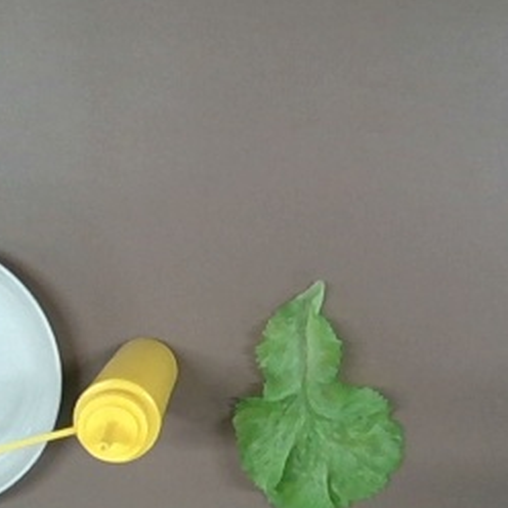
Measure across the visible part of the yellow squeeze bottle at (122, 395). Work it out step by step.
Actual span ≈ 4.5 cm
Edges: (99, 376), (161, 426)
Span in the image = √((161 − 99)² + (426 − 376)²) = 80 px
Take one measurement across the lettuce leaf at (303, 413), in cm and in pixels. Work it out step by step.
Actual span ≈ 13.9 cm
Edges: (262, 338), (353, 503)
Span in the image = √((353 − 262)² + (503 − 338)²) = 188 px
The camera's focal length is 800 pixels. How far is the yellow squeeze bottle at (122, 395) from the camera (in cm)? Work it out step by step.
Depth = focal length × actual span ÷ span in the image = 800 × 4.5 ÷ 80 = 45.0 cm
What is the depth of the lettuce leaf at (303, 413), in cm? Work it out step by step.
Depth = focal length × actual span ÷ span in the image = 800 × 13.9 ÷ 188 = 59.1 cm
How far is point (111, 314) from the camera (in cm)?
57.0
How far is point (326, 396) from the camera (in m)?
0.556
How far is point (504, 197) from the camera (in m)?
0.560
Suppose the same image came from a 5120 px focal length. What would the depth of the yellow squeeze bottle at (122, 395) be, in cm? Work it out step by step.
Depth = focal length × actual span ÷ span in the image = 5120 × 4.5 ÷ 80 = 288.0 cm
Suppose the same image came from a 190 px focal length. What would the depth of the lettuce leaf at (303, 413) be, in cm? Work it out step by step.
Depth = focal length × actual span ÷ span in the image = 190 × 13.9 ÷ 188 = 14.0 cm
